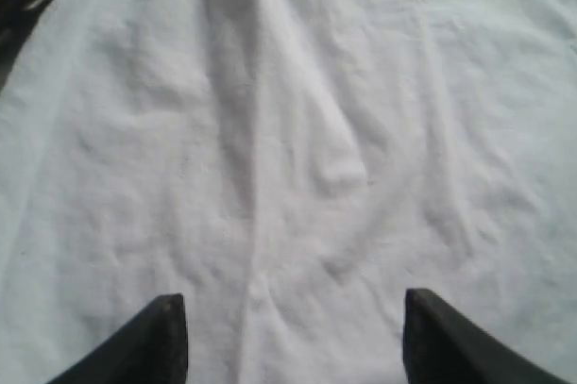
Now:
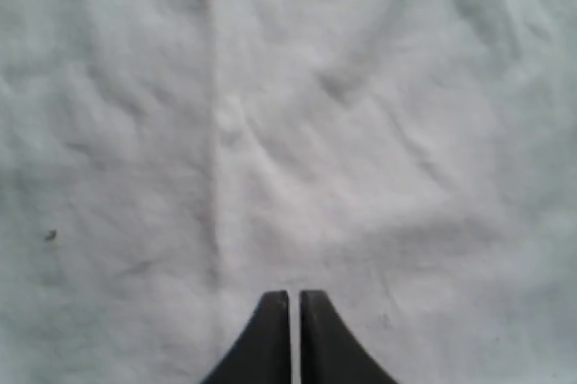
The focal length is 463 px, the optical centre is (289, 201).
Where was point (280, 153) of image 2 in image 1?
[290, 317]
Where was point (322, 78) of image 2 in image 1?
[324, 263]
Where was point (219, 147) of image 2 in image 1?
[249, 311]
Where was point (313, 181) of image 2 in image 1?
[313, 341]
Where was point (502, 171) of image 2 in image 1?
hidden
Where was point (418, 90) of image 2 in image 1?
[394, 277]
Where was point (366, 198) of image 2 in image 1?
[352, 357]
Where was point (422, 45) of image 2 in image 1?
[398, 245]
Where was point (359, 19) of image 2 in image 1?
[354, 225]
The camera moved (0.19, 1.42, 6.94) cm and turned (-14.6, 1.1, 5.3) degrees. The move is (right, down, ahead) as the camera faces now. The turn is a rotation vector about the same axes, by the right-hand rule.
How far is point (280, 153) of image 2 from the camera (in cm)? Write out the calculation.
Match in image 1: (290, 317)
Lens distortion: small
With the camera's turn undone = (290, 317) rotated by (14.6, -1.1, -5.3) degrees = (286, 197)
Disparity in y = 197 - 153 = 44 px
Pixels from centre = 197 - 201 = -4 px
Depth = (focal length × move down - pixels from centre × move ahead) / disparity = (463 × 1.42 - (-4) × 6.94) / 44 = (657.46 - (-27.76)) / 44 = 685.22 / 44 = 15.6 cm
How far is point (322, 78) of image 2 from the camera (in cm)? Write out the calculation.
Match in image 1: (324, 263)
Lens distortion: small
With the camera's turn undone = (324, 263) rotated by (14.6, -1.1, -5.3) degrees = (315, 141)
Disparity in y = 141 - 78 = 63 px
Pixels from centre = 141 - 201 = -60 px
Depth = (focal length × move down - pixels from centre × move ahead) / disparity = (463 × 1.42 - (-60) × 6.94) / 63 = (657.46 - (-416.4)) / 63 = 1073.86 / 63 = 17.0 cm
